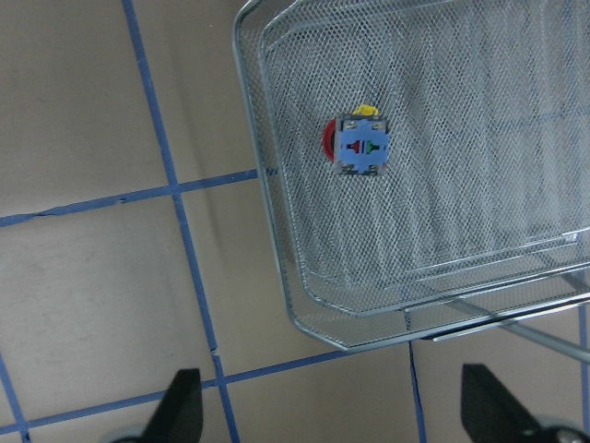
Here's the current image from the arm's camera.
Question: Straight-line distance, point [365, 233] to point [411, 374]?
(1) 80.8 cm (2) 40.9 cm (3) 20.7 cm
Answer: 3

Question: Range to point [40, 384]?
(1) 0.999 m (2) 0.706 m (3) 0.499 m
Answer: 3

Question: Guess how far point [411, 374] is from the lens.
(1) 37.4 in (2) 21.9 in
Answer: 2

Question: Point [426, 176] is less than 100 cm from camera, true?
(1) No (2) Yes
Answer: 2

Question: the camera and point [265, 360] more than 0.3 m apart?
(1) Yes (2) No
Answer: 1

